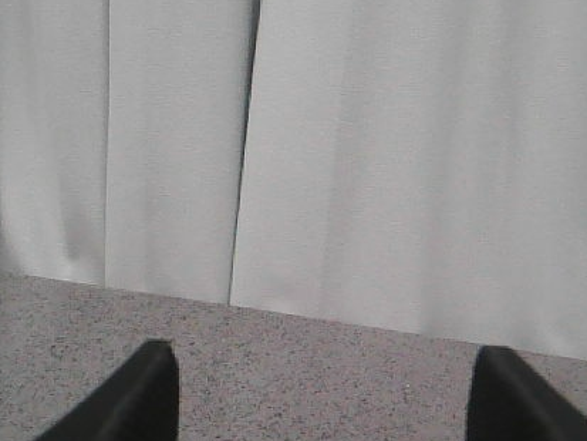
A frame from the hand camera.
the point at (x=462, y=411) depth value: 0.522 metres.
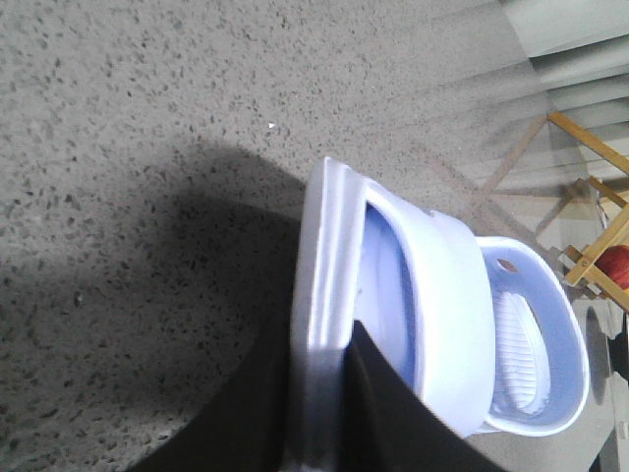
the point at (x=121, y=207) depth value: 0.153 metres.
